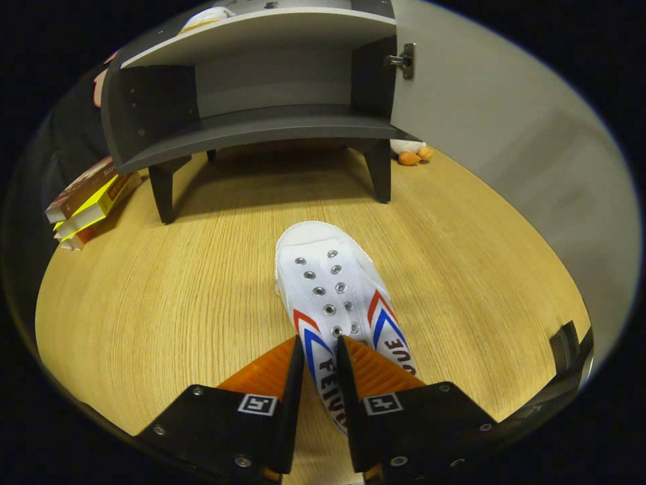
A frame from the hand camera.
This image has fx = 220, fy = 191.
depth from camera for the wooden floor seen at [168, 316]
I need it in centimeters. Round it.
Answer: 18 cm
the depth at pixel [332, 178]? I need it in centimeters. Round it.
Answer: 37 cm
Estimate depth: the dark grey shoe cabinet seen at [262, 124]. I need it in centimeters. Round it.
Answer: 23 cm
